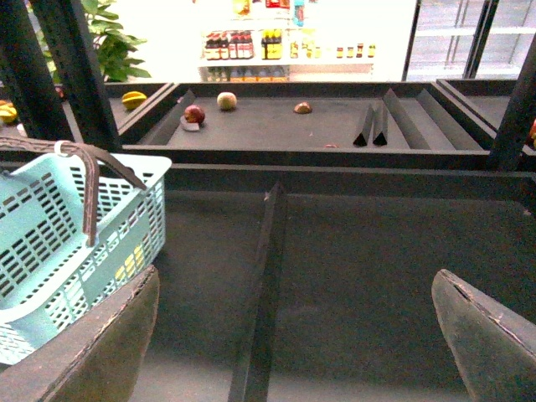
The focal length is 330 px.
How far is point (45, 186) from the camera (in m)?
0.648
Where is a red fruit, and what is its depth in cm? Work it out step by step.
Position in the image: (194, 115)
Edges: (183, 114), (204, 114)
Size in pixels = 204 - 183 = 21 px
True size ≈ 7.9 cm
Depth = focal length · true size / size in pixels = 330 · 7.9 / 21 = 124.1 cm
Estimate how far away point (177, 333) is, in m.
0.527
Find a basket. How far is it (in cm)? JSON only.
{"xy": [39, 196], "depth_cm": 63.7}
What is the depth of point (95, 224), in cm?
41.9
